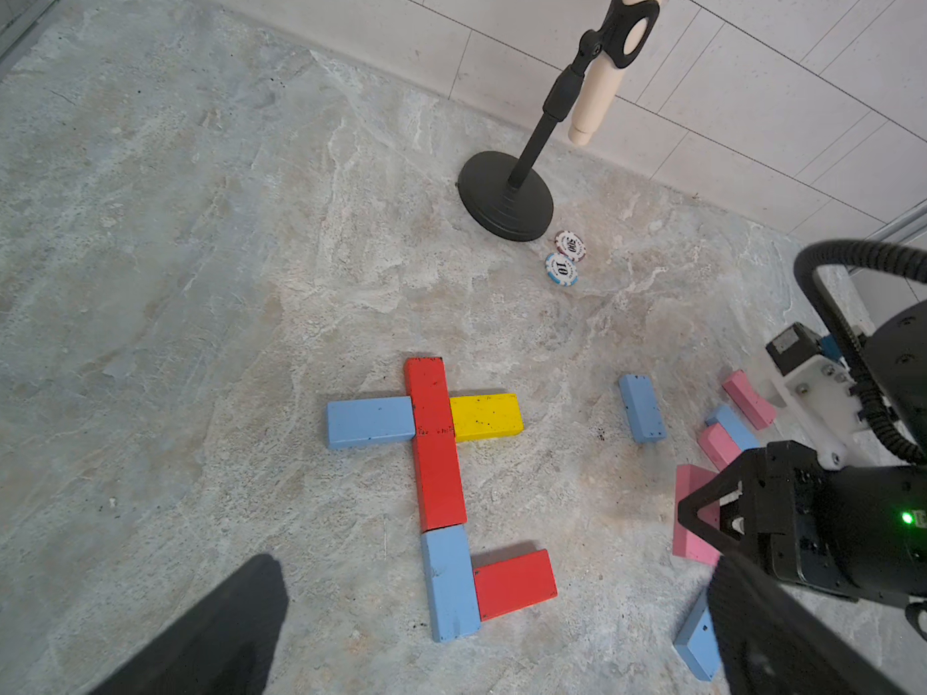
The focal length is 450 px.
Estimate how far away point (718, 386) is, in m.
0.51
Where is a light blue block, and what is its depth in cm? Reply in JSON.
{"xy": [634, 385], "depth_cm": 43.2}
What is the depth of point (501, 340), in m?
0.41
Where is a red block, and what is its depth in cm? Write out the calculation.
Position in the image: (514, 585)
Opposite edges: (477, 595), (553, 573)
Apparent size = √((553 − 477)² + (595 − 573)²) = 79 px
Physical size ≈ 5.6 cm
Distance = focal length × physical size / apparent size = 450 × 5.6 / 79 = 31.9 cm
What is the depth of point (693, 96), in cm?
59.9
